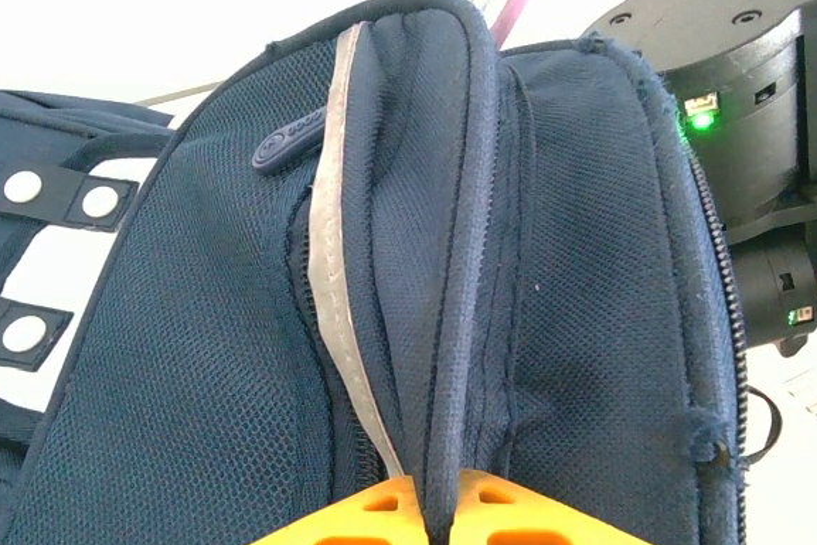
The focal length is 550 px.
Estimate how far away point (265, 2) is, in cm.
50.6
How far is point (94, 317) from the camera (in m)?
0.12
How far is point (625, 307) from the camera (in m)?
0.10
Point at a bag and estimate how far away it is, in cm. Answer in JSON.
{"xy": [424, 254], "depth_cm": 8.9}
